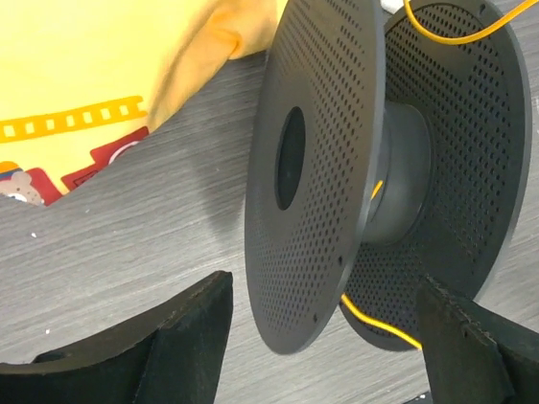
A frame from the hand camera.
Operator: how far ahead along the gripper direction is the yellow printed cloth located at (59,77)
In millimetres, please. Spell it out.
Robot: One hundred thirty-seven millimetres.
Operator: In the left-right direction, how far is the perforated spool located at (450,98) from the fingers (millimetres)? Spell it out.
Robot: Right: sixty-two millimetres.
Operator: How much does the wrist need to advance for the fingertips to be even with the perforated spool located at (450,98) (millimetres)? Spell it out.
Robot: One hundred millimetres.
